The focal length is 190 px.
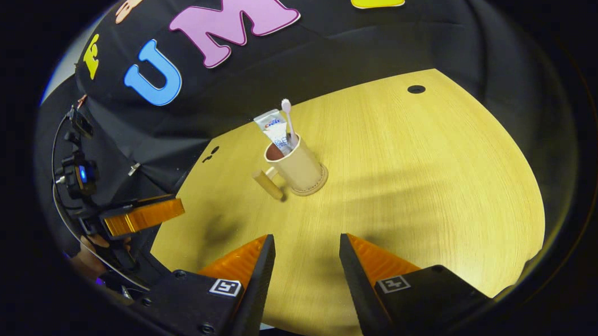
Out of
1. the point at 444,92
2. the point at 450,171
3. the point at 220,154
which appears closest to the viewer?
the point at 450,171

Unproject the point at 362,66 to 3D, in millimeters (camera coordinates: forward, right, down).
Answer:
(481, 208, -373)

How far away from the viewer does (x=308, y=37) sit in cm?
40.2

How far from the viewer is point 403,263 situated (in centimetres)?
9.0

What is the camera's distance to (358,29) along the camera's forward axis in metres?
0.357

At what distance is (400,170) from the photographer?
29.3 cm

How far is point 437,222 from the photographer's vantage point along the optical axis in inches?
7.86

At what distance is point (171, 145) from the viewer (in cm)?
82.4

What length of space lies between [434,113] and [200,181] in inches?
31.22

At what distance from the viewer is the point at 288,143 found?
0.321 m

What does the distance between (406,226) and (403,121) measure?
0.892ft

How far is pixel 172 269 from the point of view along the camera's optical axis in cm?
38.7

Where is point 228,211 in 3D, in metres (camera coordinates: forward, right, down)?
(0.442, -0.184, 0.132)

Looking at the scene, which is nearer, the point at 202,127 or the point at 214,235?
the point at 214,235

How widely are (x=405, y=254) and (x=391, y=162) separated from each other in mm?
192

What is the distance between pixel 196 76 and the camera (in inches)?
19.84

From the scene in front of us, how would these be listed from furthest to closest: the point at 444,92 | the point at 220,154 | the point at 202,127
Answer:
the point at 202,127
the point at 220,154
the point at 444,92

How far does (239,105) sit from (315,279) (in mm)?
685

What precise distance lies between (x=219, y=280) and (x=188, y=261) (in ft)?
1.581

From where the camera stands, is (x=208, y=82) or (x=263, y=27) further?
(x=208, y=82)

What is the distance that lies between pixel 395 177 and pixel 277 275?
28.4cm

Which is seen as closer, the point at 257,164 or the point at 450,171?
the point at 450,171

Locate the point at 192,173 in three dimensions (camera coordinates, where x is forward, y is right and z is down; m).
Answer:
(0.730, -0.483, 0.035)
